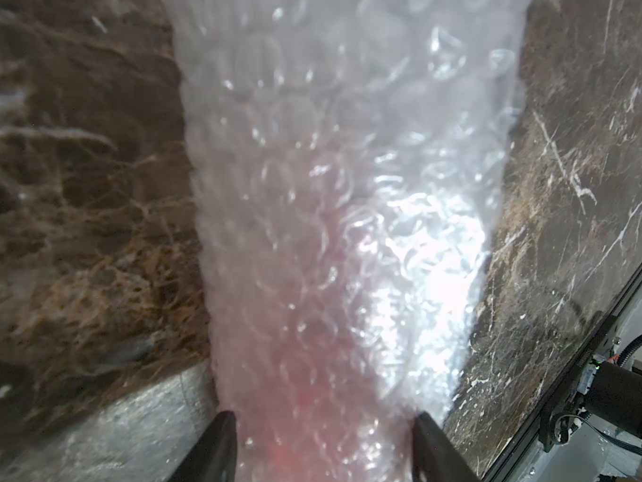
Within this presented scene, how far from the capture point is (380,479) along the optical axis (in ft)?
0.279

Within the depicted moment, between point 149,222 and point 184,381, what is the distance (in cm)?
5.3

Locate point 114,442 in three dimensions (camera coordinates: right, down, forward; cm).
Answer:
(-6.5, 6.0, 9.9)

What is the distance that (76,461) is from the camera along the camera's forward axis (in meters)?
0.094

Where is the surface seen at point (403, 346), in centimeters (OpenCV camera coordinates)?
(2.2, 2.6, 8.4)

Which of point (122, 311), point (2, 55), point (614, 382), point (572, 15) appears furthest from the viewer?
point (614, 382)

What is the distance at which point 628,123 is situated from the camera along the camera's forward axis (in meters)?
0.311

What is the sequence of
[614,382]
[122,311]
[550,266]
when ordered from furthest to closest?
1. [614,382]
2. [550,266]
3. [122,311]

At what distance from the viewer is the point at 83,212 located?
8.3 centimetres

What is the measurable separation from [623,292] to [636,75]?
0.312 m

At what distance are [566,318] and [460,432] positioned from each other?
0.617 ft

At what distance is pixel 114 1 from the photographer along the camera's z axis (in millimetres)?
78

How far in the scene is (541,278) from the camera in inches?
10.60

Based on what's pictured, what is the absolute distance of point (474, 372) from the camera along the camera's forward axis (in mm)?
236

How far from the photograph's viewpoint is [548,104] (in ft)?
0.696

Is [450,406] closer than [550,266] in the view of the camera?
Yes

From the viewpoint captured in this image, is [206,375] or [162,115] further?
[206,375]

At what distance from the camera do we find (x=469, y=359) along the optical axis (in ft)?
0.742

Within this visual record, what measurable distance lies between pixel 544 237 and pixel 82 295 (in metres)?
0.298

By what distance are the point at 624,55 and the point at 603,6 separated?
69 mm

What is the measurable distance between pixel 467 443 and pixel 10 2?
336mm

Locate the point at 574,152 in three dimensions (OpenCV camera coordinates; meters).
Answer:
(0.200, -0.065, 0.252)

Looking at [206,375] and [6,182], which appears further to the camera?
[206,375]
